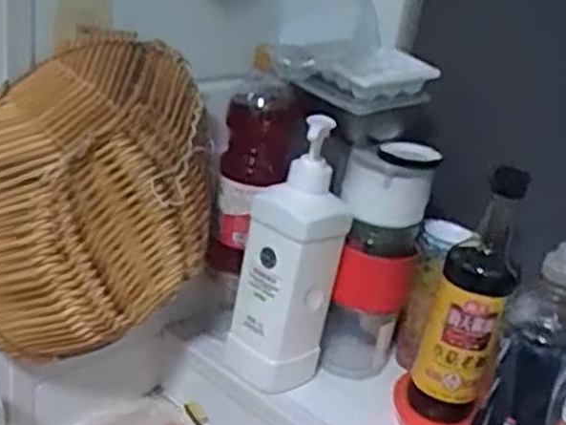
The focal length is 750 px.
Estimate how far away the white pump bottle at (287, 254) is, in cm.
76.9
